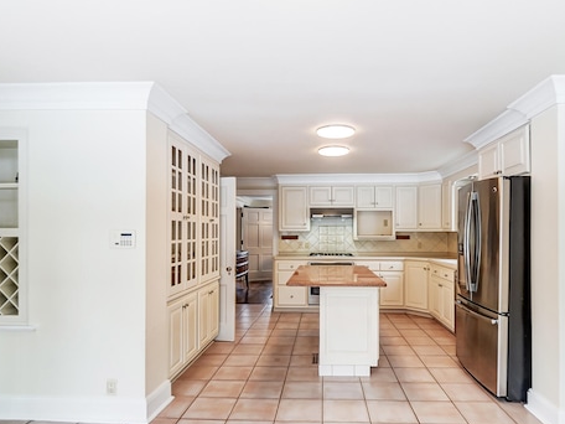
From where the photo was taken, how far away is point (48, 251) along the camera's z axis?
2.76 metres

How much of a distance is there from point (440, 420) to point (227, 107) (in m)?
2.82

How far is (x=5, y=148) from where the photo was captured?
117 inches

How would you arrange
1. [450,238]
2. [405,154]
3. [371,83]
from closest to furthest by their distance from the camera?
[371,83] → [405,154] → [450,238]

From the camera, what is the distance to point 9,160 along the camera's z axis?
118 inches

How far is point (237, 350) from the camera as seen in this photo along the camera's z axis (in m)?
4.18

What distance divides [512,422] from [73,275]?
128 inches

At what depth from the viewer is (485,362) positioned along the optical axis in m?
2.86

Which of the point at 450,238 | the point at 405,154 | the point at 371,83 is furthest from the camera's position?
the point at 450,238

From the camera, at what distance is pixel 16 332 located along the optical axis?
278 cm

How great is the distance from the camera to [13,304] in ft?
9.31

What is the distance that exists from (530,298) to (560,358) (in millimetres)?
465

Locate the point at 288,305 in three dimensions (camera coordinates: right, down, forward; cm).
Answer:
(11, 154, 605)

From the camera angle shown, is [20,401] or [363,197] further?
[363,197]

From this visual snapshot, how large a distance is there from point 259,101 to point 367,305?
205 cm

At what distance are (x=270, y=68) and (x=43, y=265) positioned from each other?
2094 millimetres

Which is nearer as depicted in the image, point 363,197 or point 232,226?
point 232,226

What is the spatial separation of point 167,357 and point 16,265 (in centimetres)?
128

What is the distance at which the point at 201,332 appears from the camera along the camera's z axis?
3.87m

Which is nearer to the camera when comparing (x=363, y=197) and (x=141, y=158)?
(x=141, y=158)

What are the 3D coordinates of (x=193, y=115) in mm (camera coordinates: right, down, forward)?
(-739, -817, 3217)

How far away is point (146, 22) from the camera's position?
182cm

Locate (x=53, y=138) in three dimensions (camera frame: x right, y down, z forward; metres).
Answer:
(-1.61, -0.52, 2.78)
